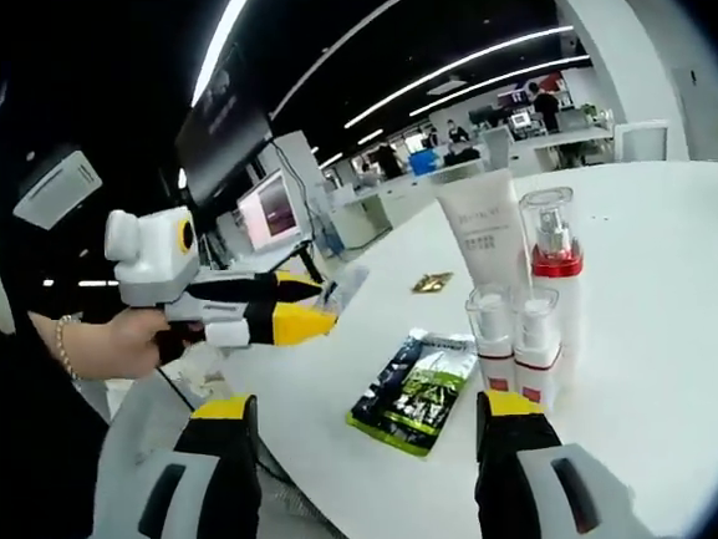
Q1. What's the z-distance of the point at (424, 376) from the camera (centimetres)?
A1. Estimated at 26.9 centimetres.

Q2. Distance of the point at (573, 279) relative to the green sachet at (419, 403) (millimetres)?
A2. I get 187 millimetres.

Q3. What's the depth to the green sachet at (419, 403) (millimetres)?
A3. Looks like 237 millimetres.

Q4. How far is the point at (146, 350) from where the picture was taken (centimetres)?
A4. Its depth is about 17.5 centimetres.

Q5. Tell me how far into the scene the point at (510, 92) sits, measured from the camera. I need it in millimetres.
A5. 3501 millimetres, roughly.

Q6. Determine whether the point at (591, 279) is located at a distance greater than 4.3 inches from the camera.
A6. yes

